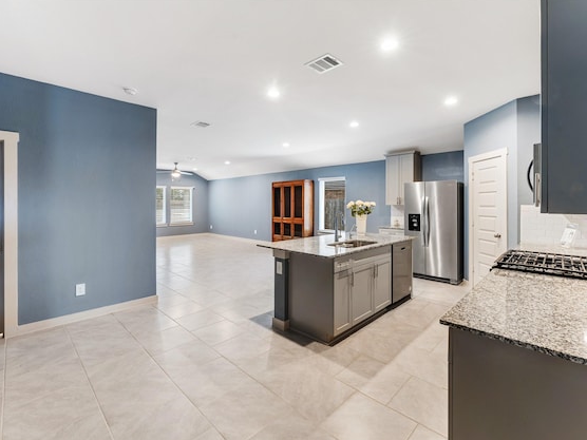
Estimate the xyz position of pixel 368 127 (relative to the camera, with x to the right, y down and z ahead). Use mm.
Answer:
(1276, -1565, 4899)

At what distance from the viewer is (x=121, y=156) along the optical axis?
3683mm

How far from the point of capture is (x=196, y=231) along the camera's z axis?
12.0 meters

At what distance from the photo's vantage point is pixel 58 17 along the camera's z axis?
6.87ft

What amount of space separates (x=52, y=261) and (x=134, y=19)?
2634mm

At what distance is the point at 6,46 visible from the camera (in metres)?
2.48

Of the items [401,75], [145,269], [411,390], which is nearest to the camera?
[411,390]

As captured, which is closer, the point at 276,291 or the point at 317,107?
the point at 276,291

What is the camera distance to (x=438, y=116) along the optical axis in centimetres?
425

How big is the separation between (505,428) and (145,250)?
3.95 m

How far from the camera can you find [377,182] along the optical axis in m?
7.17

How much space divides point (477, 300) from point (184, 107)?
401 centimetres

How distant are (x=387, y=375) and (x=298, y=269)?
1232mm

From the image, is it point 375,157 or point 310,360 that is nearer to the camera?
point 310,360

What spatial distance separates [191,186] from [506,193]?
10.5 m

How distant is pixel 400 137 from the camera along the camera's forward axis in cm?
548

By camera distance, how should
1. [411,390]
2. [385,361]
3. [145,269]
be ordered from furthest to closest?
[145,269] > [385,361] > [411,390]

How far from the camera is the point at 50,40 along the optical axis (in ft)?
7.82

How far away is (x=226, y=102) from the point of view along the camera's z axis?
383cm

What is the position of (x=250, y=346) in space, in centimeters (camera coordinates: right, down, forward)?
(-40, 119, 278)

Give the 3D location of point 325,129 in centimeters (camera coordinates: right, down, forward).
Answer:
(57, -159, 512)

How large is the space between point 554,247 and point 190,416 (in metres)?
3.51

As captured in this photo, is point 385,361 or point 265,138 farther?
point 265,138
